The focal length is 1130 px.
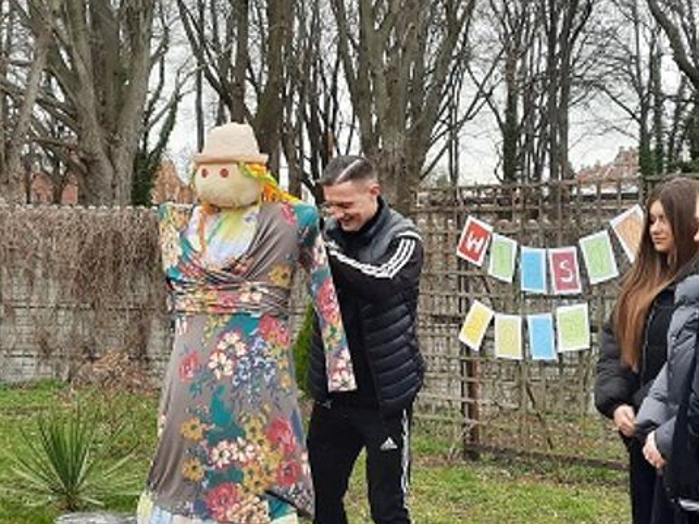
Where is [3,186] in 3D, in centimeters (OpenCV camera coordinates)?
(-419, -92, 1368)

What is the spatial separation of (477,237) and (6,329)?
714 centimetres

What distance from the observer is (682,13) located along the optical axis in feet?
76.1

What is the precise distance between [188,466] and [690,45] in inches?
871

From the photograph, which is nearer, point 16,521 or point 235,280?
point 235,280

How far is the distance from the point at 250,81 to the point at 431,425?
12.3 meters

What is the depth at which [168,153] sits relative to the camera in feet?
92.9

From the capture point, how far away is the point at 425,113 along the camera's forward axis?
807 inches

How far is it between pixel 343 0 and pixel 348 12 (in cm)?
79

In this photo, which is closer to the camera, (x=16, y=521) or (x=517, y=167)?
(x=16, y=521)

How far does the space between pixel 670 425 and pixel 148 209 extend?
11554 millimetres

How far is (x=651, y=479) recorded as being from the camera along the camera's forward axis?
14.3ft

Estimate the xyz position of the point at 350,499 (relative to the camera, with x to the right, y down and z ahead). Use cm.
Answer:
(1, 159, 752)

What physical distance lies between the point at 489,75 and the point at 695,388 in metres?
27.9

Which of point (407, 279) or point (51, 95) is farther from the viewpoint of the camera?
point (51, 95)

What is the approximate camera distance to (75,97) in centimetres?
1655

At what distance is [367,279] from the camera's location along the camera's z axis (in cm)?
445

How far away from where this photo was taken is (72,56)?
16.3 m

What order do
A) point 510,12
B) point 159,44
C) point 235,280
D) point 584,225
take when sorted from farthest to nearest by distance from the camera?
1. point 510,12
2. point 159,44
3. point 584,225
4. point 235,280

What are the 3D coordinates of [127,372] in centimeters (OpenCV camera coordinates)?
(-231, 116, 1174)

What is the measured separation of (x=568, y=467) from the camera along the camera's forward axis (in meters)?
8.95

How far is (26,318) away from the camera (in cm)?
1362

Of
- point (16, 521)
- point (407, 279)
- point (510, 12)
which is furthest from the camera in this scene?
point (510, 12)
